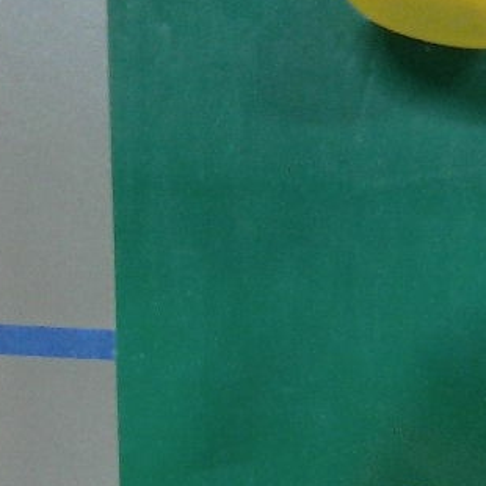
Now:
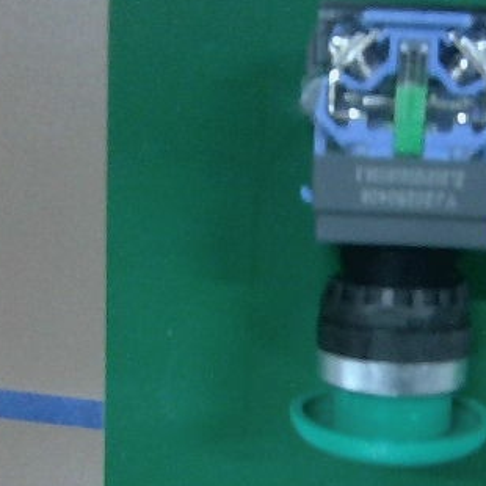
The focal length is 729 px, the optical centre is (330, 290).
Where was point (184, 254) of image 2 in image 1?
[188, 108]
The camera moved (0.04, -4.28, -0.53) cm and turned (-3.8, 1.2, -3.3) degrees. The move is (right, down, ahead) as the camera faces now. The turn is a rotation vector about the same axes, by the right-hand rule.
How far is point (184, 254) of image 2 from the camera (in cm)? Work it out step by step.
In image 1: (188, 108)
Lens distortion: small
With the camera's turn undone = (188, 108) rotated by (3.8, -1.2, 3.3) degrees = (182, 46)
Disparity in y = 46 - 254 = -208 px
Pixels from centre = 46 - 290 = -244 px
Depth = (focal length · move down - pixels from centre · move ahead) / disparity = (729 · (-4.28) - (-244) · (-0.53)) / (-208) = (-3120.12 - 129.32) / (-208) = -3249.44 / (-208) = 15.6 cm
